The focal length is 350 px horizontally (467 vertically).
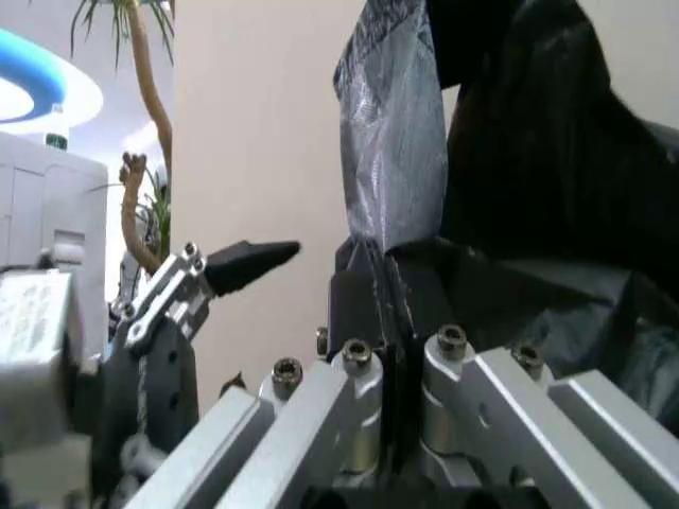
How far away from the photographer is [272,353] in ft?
1.56

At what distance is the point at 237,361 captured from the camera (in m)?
0.51

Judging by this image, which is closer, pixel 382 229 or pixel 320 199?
pixel 382 229

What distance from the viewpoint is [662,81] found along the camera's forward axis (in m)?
0.27

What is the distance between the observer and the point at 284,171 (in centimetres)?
48.1

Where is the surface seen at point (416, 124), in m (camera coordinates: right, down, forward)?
(0.028, -0.034, 0.119)

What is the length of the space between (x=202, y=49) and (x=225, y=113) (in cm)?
12.5

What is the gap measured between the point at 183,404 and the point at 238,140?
0.41 m

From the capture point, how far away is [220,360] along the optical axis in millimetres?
531

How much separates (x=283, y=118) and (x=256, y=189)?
8.7cm

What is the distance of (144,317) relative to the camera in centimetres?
19.6

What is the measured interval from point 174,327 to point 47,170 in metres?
1.08

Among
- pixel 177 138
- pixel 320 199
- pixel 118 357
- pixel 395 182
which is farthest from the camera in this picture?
pixel 177 138

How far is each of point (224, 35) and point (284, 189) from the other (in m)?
0.25

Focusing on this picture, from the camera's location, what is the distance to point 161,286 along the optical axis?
21.0cm

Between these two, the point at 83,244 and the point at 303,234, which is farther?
the point at 83,244

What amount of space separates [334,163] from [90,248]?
3.214 ft

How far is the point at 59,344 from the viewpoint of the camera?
0.441ft

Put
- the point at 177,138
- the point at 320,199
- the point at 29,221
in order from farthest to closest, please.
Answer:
the point at 29,221
the point at 177,138
the point at 320,199

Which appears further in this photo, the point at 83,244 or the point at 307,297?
the point at 83,244

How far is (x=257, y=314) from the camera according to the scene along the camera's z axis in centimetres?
49.4

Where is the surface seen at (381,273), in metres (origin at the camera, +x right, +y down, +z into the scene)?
(0.015, 0.004, 0.114)

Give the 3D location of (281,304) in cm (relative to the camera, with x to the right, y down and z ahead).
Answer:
(-7.3, 5.0, 46.9)
